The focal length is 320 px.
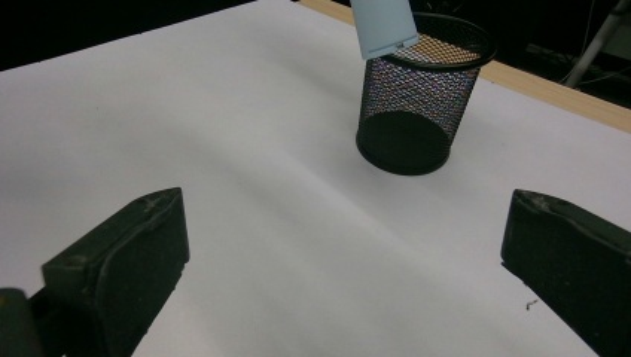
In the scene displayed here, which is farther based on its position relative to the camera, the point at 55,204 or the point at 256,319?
the point at 55,204

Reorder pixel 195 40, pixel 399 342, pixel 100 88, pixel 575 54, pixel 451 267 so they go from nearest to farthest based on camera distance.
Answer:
pixel 399 342
pixel 451 267
pixel 100 88
pixel 195 40
pixel 575 54

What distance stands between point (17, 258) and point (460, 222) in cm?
30.6

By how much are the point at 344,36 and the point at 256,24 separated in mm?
134

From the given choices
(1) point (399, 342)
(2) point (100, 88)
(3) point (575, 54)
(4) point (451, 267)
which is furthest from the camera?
(3) point (575, 54)

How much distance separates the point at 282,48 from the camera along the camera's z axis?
16.68 inches

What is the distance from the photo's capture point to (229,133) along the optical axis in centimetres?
30.4

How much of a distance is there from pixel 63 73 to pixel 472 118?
1.527 ft

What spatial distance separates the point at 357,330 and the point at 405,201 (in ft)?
0.343

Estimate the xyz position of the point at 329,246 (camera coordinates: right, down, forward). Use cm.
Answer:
(1.0, 4.6, 22.0)

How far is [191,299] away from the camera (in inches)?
7.68

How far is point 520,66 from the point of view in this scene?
1598 mm

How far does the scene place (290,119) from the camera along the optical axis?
0.318 m

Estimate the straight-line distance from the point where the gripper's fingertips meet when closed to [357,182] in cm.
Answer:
15.1

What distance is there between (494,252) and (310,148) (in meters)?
0.164

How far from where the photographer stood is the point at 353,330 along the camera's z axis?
0.183 metres

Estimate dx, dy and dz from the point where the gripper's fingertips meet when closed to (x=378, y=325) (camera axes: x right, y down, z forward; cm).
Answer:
(2.8, 7.8, 7.2)

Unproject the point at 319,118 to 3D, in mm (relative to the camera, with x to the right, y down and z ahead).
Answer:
(4, -59, 319)

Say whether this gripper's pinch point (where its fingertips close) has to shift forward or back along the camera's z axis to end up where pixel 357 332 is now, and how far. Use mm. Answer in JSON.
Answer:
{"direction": "forward", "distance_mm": 70}

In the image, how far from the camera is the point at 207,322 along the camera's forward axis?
0.612 ft

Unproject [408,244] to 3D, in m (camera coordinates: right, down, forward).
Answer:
(0.064, 0.046, 0.221)

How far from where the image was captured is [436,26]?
0.244 m

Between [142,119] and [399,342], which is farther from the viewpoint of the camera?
[142,119]

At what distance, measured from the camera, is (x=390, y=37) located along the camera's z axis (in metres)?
0.198

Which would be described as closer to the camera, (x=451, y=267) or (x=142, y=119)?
(x=451, y=267)

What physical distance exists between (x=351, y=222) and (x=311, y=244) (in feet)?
0.112

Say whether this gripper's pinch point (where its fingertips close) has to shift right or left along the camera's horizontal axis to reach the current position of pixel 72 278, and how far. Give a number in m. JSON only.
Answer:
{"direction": "left", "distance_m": 0.047}
